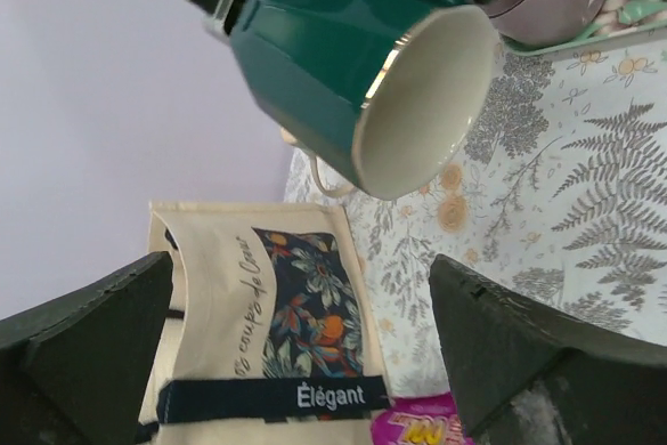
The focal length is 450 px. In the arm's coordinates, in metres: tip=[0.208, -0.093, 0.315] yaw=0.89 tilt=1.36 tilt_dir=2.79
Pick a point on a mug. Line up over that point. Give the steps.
Mug: pixel (374, 71)
Where the gripper would land: (664, 315)
Error right in the image ≈ 0.030 m (measured parallel to the ground, though from here the point appears left of the landing spot)
Error up in the image ≈ 0.064 m
Image right, in the arm's axes = (cos(yaw), sin(yaw)) = (cos(0.89), sin(0.89)) = (0.629, 0.777)
Image up, in the arm's axes = (-sin(yaw), cos(yaw)) = (-0.777, 0.629)
Move = error right * image right + error up * image up = 0.030 * (0.629, 0.777) + 0.064 * (-0.777, 0.629) = (-0.031, 0.064) m
Goal = tip + move = (0.208, -0.093) + (-0.031, 0.064) = (0.177, -0.029) m
Distance to move = sqrt((-0.031)^2 + 0.064^2) = 0.071 m
Lined up already (within 0.02 m)? 0.071 >= 0.02, so no
